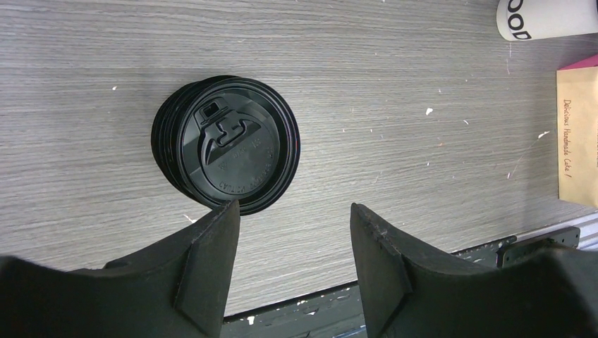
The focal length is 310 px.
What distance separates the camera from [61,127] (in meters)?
0.220

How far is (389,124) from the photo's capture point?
33.5 cm

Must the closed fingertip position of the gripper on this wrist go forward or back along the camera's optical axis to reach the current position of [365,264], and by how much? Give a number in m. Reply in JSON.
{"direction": "back", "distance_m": 0.037}

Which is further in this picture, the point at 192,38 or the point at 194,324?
the point at 192,38

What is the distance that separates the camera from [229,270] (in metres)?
0.128

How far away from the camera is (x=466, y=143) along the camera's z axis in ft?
1.271

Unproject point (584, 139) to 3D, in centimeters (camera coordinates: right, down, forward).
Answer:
(41.1, -4.5, 43.4)

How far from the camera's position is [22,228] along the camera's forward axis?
221 millimetres

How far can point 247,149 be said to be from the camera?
0.220 metres

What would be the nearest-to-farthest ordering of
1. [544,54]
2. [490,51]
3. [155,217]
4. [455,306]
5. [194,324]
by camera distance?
[455,306]
[194,324]
[155,217]
[490,51]
[544,54]

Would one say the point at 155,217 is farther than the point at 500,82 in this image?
No

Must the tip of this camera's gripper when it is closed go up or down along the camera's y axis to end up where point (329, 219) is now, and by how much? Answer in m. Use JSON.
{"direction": "down", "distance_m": 0.034}

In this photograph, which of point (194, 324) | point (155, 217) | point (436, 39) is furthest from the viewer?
point (436, 39)

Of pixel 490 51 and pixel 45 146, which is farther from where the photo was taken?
pixel 490 51

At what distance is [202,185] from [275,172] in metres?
0.055

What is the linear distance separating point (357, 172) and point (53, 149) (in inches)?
10.50

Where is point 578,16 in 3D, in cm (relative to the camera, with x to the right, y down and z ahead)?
(27.5, -15.2, 29.7)

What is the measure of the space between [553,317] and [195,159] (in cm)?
19.5

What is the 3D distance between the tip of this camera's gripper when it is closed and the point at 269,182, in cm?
8.3

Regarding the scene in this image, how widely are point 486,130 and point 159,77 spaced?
392 mm

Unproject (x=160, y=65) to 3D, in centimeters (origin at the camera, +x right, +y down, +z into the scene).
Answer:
(-10.9, -8.3, 23.8)

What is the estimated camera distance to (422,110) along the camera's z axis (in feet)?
1.145

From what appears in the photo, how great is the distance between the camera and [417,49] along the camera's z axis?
33.2cm

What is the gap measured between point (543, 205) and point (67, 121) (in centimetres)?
62.3

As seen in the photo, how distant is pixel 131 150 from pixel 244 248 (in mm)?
132

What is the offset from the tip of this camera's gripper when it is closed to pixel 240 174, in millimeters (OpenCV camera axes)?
(-40, -15, 70)

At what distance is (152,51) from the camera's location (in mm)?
234
